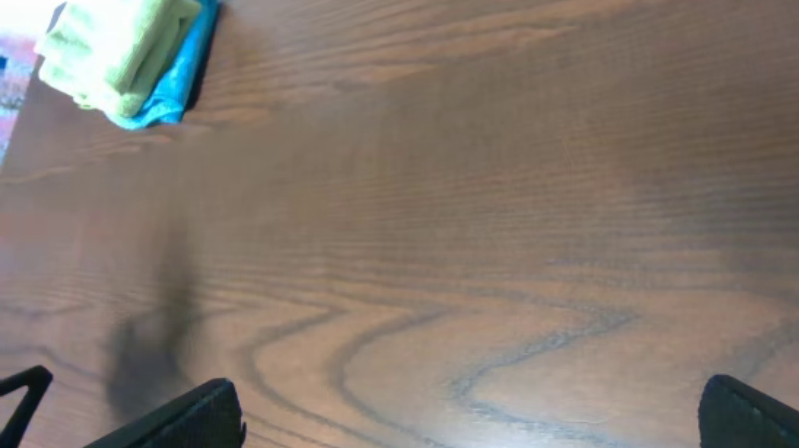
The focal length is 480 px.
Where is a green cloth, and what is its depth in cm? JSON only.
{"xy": [108, 47], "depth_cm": 50.5}
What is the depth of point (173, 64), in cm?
50.3
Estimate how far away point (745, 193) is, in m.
0.23
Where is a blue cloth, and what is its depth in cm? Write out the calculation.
Position in the image: (164, 108)
Endpoints: (136, 128), (213, 24)
Size in the image = √((213 − 136)² + (128 − 24)²) = 129 px
Physical size ≈ 14.5 cm
Depth = focal length × physical size ÷ size in the image = 480 × 14.5 ÷ 129 = 54.0 cm
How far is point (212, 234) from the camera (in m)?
0.43
